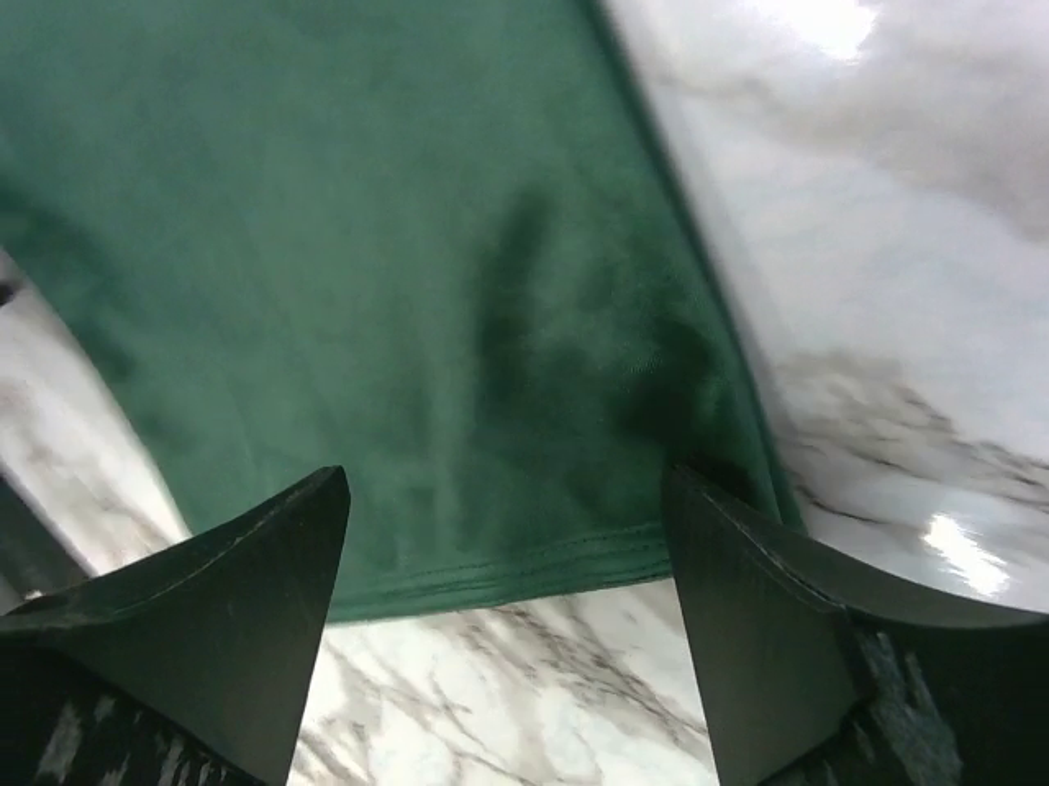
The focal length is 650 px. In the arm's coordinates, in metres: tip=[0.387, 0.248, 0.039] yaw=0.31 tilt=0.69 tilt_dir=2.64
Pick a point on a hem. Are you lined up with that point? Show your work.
Hem: pixel (508, 588)
Going straight down, the gripper lands at: (547, 443)
Error right in the picture ~ -0.014 m
Error up in the picture ~ -0.054 m
Picture right, in the arm's axes = (cos(yaw), sin(yaw)) = (cos(0.31), sin(0.31)) = (0.952, 0.305)
Picture up, in the arm's axes = (-sin(yaw), cos(yaw)) = (-0.305, 0.952)
Move = error right * picture right + error up * picture up = -0.014 * (0.952, 0.305) + (-0.054) * (-0.305, 0.952) = (0.003, -0.056) m
Target = tip + move = (0.387, 0.248) + (0.003, -0.056) = (0.390, 0.192) m
Distance to move = sqrt(0.003**2 + (-0.056)**2) = 0.056 m
Lined up (within 0.02 m)? 0.056 >= 0.02, so no
